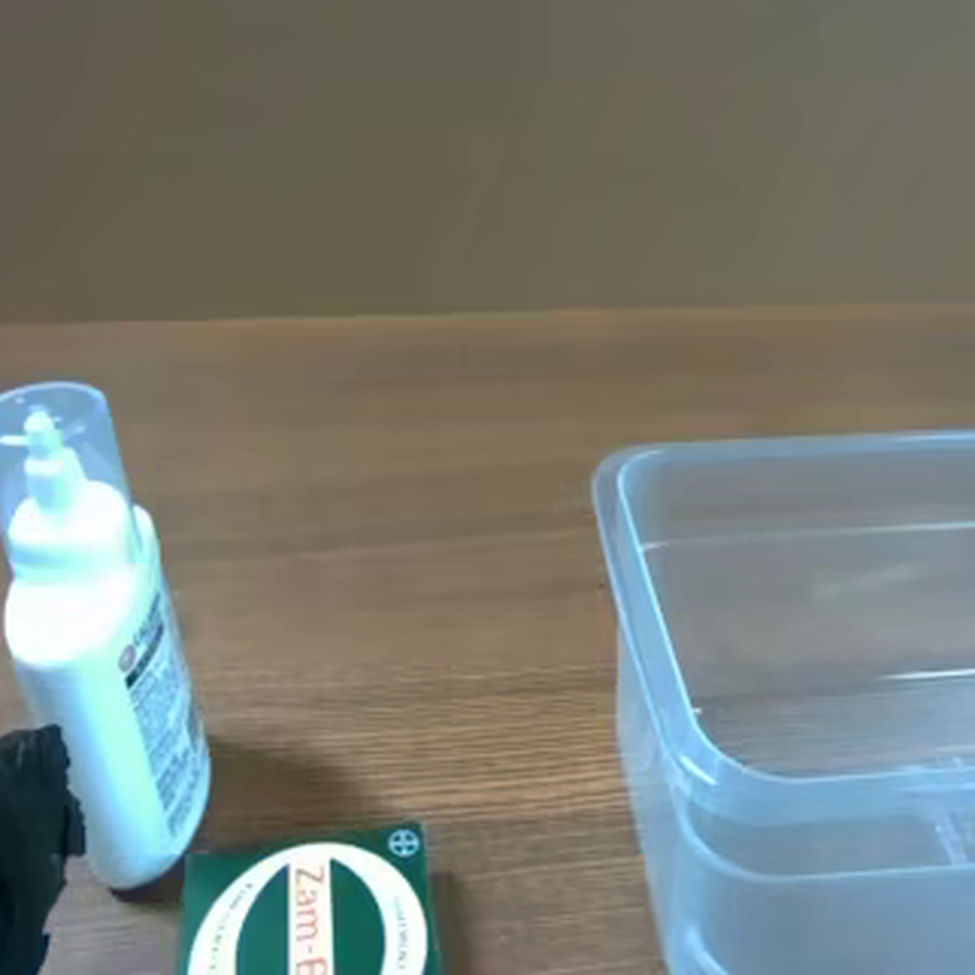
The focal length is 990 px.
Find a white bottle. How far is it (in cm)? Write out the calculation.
Pixel: (86, 610)
Opposite edges: (10, 653), (169, 615)
Size in pixels = √((169 - 10)² + (653 - 615)²) = 163 px
True size ≈ 3.8 cm
Depth = focal length × true size / size in pixels = 990 × 3.8 / 163 = 23.1 cm
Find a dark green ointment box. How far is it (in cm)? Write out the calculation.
Pixel: (310, 903)
Opposite edges: (186, 899), (428, 899)
Size in pixels = 428 - 186 = 242 px
True size ≈ 6.0 cm
Depth = focal length × true size / size in pixels = 990 × 6.0 / 242 = 24.5 cm
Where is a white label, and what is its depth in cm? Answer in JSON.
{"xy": [155, 655], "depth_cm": 25.0}
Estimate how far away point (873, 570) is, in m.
0.319
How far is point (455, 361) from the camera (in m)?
0.560
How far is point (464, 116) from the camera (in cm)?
55.2
